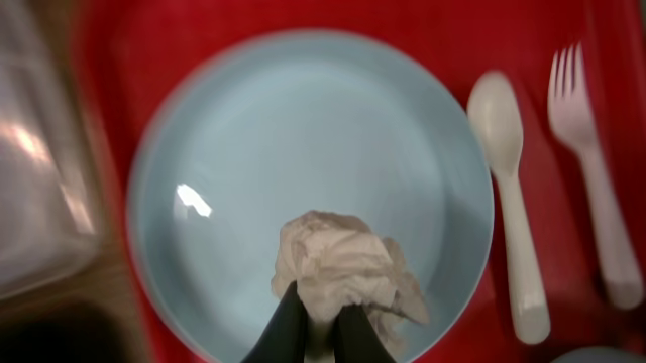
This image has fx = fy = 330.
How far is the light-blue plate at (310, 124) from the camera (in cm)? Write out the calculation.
Real span ≈ 18.8 cm
Edges: (128, 197), (491, 195)
Span in the image = √((491 − 128)² + (197 − 195)²) = 363 px
Depth = focal length × real span / span in the image = 330 × 18.8 / 363 = 17.1 cm
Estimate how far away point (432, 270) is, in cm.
18.7
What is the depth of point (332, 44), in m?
0.169
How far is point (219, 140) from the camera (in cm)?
18.0
